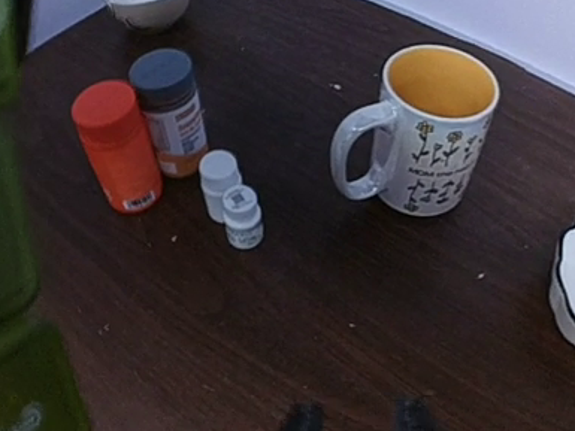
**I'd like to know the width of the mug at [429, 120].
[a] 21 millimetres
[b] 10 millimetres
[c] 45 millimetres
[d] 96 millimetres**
[d] 96 millimetres

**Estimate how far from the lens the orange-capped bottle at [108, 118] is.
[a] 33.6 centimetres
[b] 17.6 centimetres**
[a] 33.6 centimetres

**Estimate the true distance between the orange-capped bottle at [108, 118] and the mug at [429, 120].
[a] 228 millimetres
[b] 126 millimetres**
[a] 228 millimetres

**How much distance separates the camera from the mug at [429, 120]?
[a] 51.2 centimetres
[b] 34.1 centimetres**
[b] 34.1 centimetres

